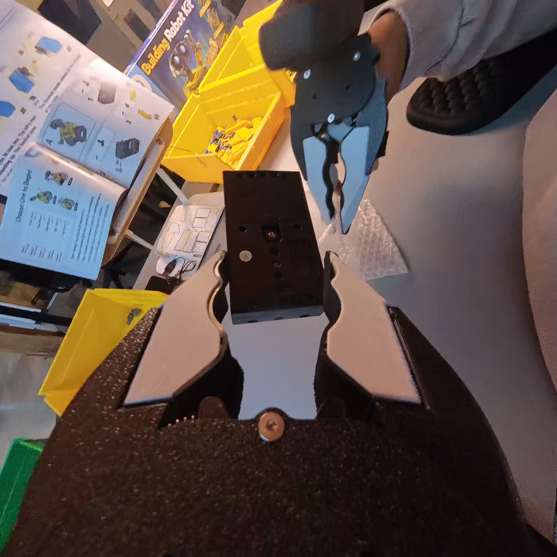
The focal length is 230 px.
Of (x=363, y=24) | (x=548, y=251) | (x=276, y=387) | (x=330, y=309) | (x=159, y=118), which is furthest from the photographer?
(x=363, y=24)

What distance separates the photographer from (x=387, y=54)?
0.216m

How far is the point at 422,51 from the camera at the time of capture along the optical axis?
0.227m

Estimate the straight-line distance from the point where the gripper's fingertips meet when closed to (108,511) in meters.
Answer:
0.128

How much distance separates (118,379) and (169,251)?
53.1 cm

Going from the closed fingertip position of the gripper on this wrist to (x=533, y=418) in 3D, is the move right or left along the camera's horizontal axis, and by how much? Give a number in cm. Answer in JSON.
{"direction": "right", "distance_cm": 21.0}

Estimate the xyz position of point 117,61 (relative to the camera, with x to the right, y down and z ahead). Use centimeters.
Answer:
(-59.5, -80.3, 86.3)

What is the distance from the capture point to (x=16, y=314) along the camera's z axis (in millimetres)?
1474

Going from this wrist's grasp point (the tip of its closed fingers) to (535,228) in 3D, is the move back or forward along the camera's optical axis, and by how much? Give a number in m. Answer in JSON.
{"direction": "forward", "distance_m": 0.051}

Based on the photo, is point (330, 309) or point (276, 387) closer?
point (330, 309)

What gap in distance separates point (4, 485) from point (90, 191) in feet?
1.753

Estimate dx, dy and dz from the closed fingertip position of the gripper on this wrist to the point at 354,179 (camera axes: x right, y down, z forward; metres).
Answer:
(0.075, -0.084, 0.080)

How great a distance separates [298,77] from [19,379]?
4.024 meters

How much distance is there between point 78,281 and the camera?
1701 mm

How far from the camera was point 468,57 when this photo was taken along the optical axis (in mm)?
248

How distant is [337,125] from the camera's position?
0.235 m

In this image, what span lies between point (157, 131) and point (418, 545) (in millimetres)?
534

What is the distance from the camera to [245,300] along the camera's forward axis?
0.125 metres

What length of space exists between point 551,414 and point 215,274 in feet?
0.931

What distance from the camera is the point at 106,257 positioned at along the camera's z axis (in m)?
0.396

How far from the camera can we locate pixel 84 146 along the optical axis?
0.369 m

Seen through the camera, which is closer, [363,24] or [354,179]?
[354,179]

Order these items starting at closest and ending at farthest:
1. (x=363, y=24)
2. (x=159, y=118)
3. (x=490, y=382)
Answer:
(x=490, y=382) → (x=159, y=118) → (x=363, y=24)

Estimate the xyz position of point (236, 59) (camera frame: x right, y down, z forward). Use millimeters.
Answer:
(-117, -613, 654)

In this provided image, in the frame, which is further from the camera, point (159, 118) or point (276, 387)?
point (159, 118)

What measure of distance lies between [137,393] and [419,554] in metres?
0.066

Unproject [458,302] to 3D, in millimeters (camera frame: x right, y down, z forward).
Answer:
(190, 25, 247)
